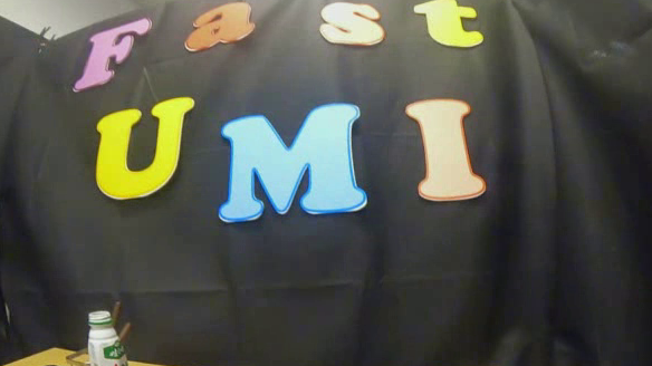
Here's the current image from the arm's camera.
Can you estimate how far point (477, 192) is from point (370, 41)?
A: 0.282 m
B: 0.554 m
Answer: B
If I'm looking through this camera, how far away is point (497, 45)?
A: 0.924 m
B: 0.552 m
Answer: A
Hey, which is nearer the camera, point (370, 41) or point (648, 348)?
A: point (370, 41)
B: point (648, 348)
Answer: B
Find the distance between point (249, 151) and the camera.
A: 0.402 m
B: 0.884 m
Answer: B
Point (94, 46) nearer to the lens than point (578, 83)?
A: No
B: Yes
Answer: A
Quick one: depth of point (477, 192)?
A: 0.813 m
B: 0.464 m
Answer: A
